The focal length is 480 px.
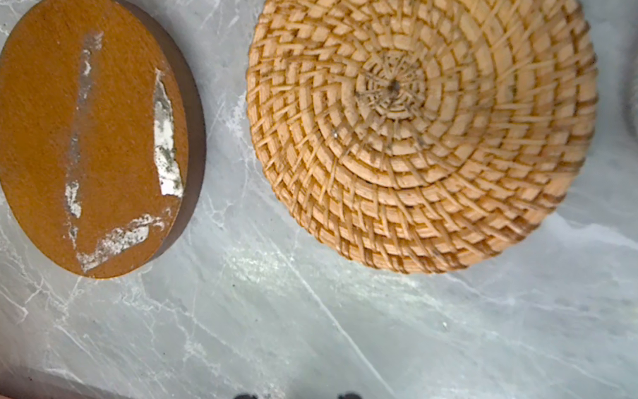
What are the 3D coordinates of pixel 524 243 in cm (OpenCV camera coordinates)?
(6.1, 1.2, 14.6)

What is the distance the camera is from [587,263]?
0.461 feet

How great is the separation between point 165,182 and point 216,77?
41mm

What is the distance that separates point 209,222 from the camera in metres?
0.187

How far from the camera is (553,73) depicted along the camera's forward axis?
0.128 m

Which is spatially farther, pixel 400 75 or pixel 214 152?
pixel 214 152

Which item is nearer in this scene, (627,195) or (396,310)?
(627,195)

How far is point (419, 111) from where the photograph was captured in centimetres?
14.4

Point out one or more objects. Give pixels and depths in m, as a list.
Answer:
- straw coaster [420,82]: 0.142 m

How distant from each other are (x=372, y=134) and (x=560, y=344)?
0.081m

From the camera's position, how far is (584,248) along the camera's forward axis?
5.51 inches

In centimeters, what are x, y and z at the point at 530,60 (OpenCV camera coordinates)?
(5.8, -3.6, 12.9)

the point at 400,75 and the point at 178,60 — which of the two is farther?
the point at 178,60

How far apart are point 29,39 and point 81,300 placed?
0.363 ft

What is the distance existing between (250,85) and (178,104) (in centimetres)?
2.8

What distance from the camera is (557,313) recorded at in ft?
0.481

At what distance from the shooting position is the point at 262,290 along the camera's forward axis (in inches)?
7.24

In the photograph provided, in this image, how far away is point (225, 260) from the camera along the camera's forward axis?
0.188 metres
